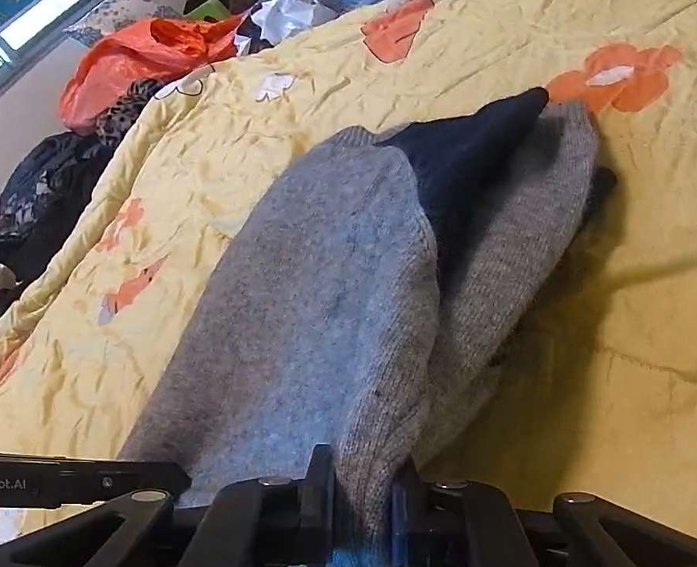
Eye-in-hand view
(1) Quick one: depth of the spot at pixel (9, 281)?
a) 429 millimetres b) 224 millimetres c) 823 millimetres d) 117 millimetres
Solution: c) 823 millimetres
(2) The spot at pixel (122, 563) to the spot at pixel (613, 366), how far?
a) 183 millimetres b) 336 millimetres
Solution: a) 183 millimetres
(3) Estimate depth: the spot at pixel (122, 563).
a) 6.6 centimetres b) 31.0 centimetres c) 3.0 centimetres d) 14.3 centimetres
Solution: a) 6.6 centimetres
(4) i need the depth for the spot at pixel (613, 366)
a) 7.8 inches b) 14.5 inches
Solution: a) 7.8 inches
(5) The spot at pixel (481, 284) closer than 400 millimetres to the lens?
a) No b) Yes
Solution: b) Yes
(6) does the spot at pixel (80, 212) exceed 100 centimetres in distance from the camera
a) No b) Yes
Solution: a) No
